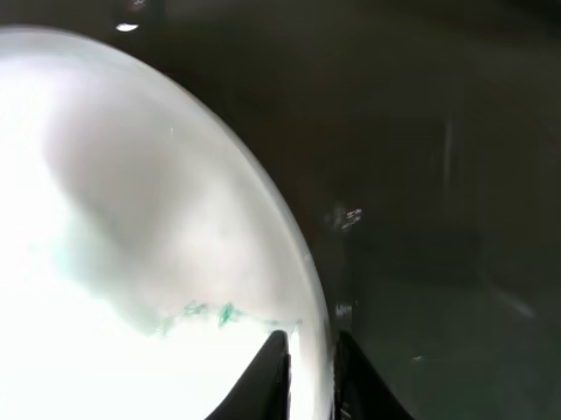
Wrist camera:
At what distance from the camera does pixel 161,102 appear? Answer in a sentence.

Pixel 161,102 is at a depth of 4.4 inches.

depth of pixel 32,153
Answer in a sentence.

Measured from the camera, pixel 32,153 is 4.9 inches away.

How far does pixel 186,386 lie from the point of view of this shot? Answer in a sentence.

Pixel 186,386 is at a depth of 4.8 inches.

Find the distance between pixel 374,56 and the camera. Answer in a sentence.

Seen from the camera, pixel 374,56 lies at a depth of 4.4 inches.

What distance separates pixel 293,30 from the camera? Answer in a sentence.

Pixel 293,30 lies at roughly 4.7 inches from the camera.

Give the depth of pixel 165,19 relative to the camera. Answer in a sentence.

Pixel 165,19 appears at a camera distance of 5.1 inches.

